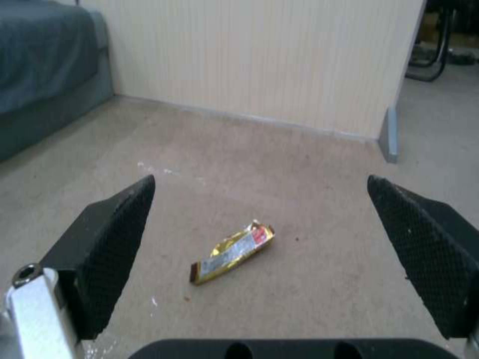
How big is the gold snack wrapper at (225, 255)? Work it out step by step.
True span: about 19.2 cm
Opposite edges: (189, 279), (270, 226)
Apparent span = sqrt((270 - 189)^2 + (279 - 226)^2) = 97 px
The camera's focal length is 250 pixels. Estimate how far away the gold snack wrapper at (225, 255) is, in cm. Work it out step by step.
Distance from the camera = focal length * true span / apparent span = 250 * 19.2 / 97 = 49.5 cm
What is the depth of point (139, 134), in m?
0.926
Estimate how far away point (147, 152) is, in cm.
83.2
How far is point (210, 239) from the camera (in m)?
0.560
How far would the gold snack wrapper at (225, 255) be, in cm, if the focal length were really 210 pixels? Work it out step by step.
Distance from the camera = focal length * true span / apparent span = 210 * 19.2 / 97 = 41.6 cm
